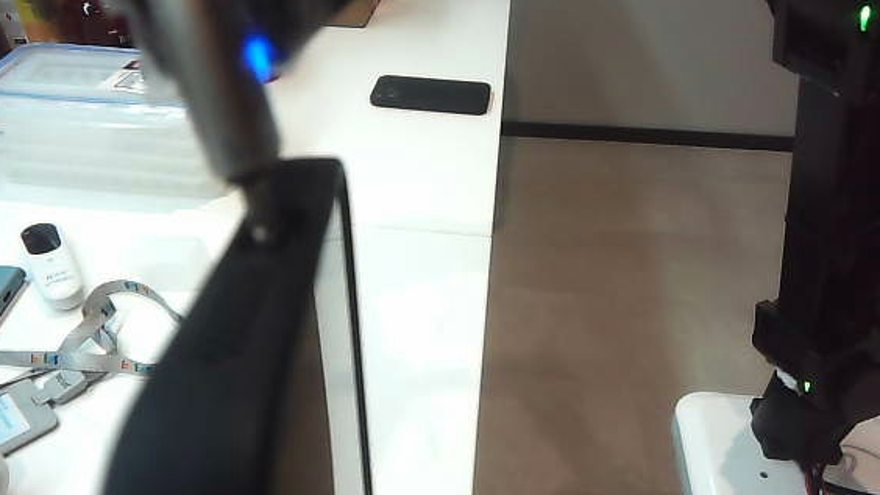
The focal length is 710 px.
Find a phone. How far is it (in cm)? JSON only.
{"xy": [397, 92], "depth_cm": 100.9}
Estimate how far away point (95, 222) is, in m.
0.787
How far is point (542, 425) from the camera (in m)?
1.519
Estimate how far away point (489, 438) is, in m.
1.492
